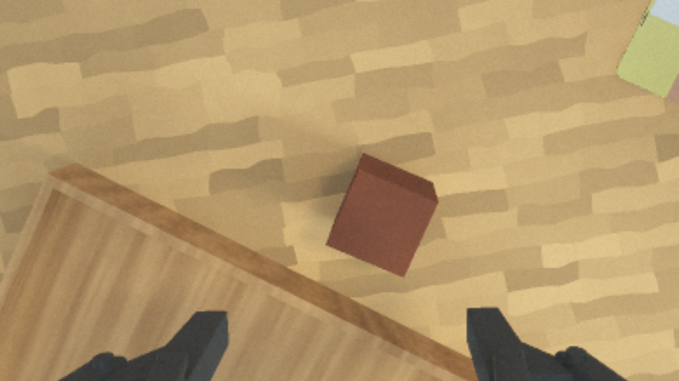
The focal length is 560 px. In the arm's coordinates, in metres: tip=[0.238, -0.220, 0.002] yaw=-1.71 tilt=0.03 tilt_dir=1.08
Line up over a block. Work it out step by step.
Block: at (383, 214)
Where the gripper would land: (359, 256)
Error right in the image ≈ 0.010 m
Error up in the image ≈ 0.024 m
Image right, in the arm's axes = (cos(yaw), sin(yaw)) = (cos(-1.71), sin(-1.71)) = (-0.139, -0.990)
Image up, in the arm's axes = (-sin(yaw), cos(yaw)) = (0.990, -0.139)
Move = error right · image right + error up · image up = 0.010 · (-0.139, -0.990) + 0.024 · (0.990, -0.139) = (0.022, -0.013) m
Target = tip + move = (0.238, -0.220) + (0.022, -0.013) = (0.260, -0.233) m
Length of the move = √(0.022² + (-0.013)²) = 0.026 m
Lined up before moving (within 0.02 m)? 0.026 ≥ 0.02, so no
